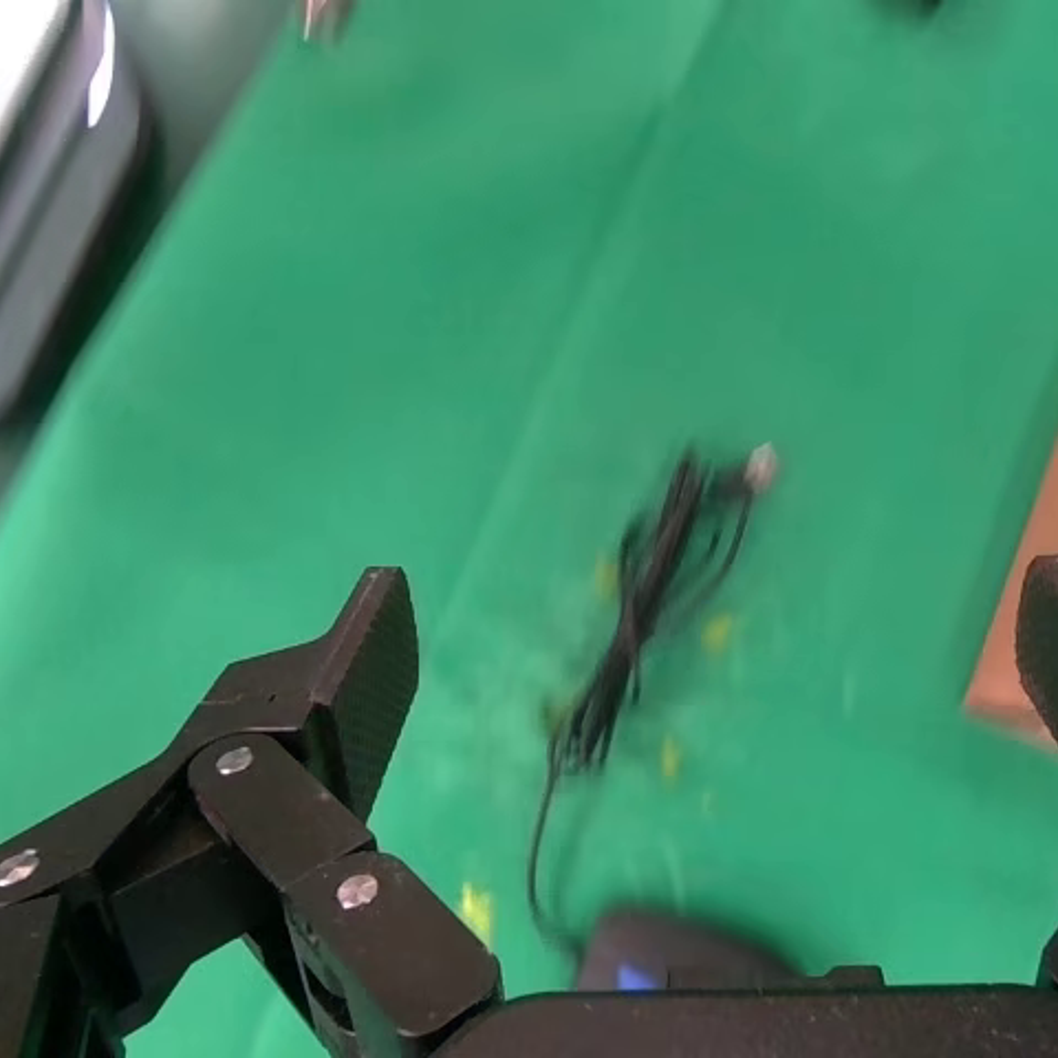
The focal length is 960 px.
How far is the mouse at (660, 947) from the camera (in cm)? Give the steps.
Physical size ≈ 8.1 cm
Opposite edges: (582, 949), (763, 946)
Size in the image = sqrt((763 - 582)^2 + (949 - 946)^2) = 181 px
Distance from the camera = focal length * physical size / size in the image = 960 * 8.1 / 181 = 43.0 cm
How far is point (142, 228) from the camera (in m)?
0.347
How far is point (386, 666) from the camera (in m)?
0.133
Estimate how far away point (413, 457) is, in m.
0.377
